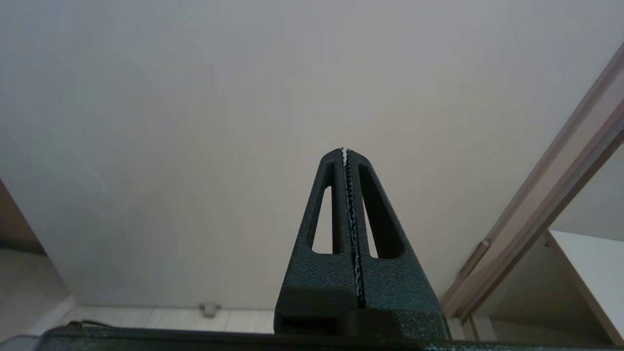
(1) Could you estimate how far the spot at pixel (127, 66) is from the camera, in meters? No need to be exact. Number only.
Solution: 0.44
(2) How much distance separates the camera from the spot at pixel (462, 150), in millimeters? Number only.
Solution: 516
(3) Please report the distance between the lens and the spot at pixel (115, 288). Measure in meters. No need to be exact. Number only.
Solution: 0.78
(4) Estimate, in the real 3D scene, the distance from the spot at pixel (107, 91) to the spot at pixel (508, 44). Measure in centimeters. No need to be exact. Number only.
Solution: 57
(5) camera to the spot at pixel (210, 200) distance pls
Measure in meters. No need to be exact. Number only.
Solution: 0.59
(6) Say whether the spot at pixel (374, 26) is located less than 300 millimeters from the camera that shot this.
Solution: nope
